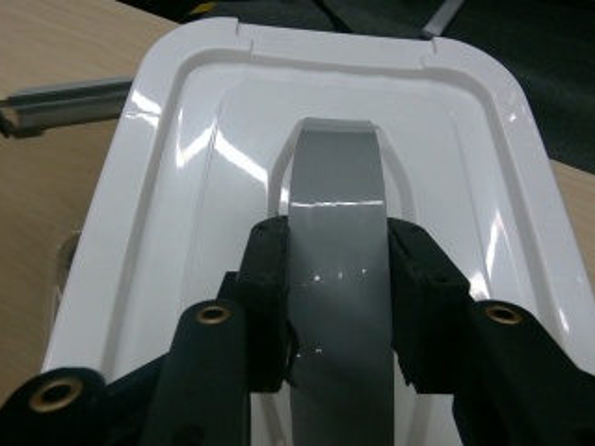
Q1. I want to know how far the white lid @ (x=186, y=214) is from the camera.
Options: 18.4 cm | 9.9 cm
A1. 18.4 cm

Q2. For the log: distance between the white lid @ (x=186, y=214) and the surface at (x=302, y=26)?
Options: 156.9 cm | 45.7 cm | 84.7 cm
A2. 156.9 cm

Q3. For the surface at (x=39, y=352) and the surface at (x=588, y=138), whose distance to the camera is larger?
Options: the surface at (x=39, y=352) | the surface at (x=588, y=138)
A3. the surface at (x=588, y=138)

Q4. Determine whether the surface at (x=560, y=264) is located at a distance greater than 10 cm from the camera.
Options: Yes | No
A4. Yes

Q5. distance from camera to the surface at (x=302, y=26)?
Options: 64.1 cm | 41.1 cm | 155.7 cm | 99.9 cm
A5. 155.7 cm

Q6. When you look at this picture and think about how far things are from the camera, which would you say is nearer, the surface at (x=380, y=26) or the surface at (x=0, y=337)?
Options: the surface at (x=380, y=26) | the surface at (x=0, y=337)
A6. the surface at (x=0, y=337)

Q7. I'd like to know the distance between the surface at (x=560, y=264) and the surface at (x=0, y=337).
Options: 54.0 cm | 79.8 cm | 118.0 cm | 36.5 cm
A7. 36.5 cm

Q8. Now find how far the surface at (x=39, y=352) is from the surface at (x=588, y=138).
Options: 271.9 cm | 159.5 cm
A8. 159.5 cm

